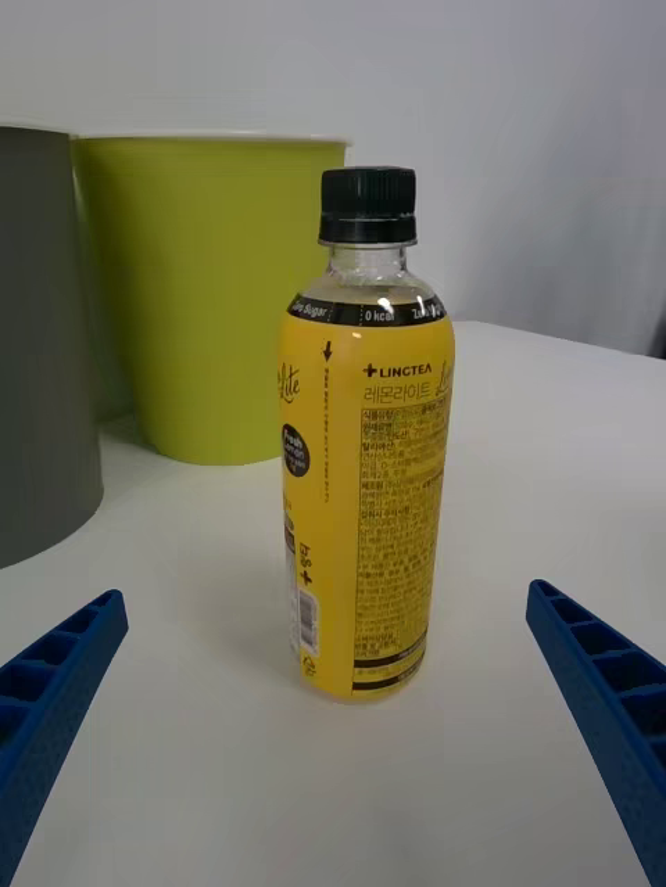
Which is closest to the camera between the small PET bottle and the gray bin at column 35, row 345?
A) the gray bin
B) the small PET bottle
B)
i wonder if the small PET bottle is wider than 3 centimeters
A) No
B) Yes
B)
